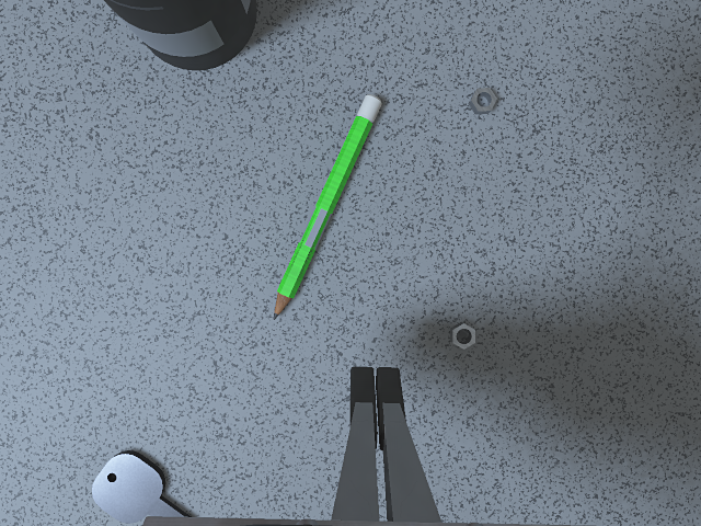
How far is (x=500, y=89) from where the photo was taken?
21.2 centimetres

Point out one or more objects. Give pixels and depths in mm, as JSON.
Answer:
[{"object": "nut", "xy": [468, 340], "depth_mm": 211}, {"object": "pencil", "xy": [326, 202], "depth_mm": 204}, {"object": "key", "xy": [133, 489], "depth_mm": 208}]

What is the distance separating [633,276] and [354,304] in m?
0.12

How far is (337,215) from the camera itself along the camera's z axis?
0.21 metres

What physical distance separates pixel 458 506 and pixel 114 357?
16.2cm

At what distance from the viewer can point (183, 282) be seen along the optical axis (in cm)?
21.1

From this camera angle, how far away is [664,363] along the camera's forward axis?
0.22 metres

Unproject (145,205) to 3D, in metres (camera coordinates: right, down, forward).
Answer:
(-0.087, -0.024, 0.210)

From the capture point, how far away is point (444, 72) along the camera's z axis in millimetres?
212

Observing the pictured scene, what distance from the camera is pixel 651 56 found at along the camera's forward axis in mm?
213

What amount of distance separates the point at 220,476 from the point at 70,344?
0.09 meters

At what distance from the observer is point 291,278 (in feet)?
0.67

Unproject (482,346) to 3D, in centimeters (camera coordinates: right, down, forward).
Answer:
(5.7, 3.6, 21.4)

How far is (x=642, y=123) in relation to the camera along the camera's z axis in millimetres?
214

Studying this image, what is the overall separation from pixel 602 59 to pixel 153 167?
19.8cm
